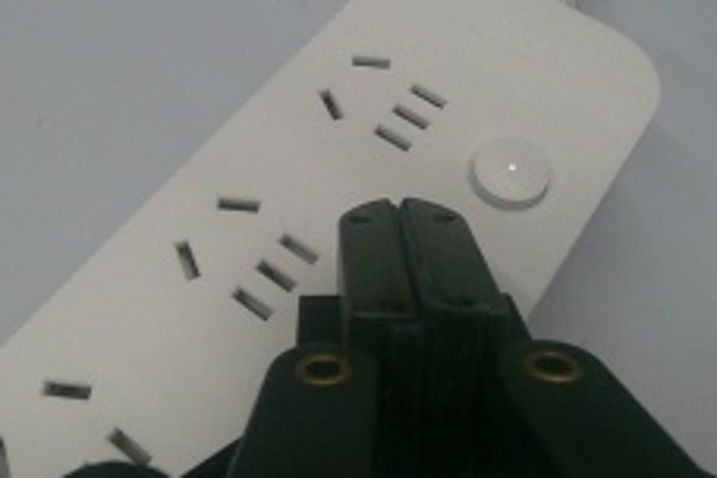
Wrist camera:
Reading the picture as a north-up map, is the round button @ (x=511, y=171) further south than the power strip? yes
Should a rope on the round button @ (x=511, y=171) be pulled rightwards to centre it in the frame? no
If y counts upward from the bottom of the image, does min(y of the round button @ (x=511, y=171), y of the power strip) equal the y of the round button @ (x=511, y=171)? yes
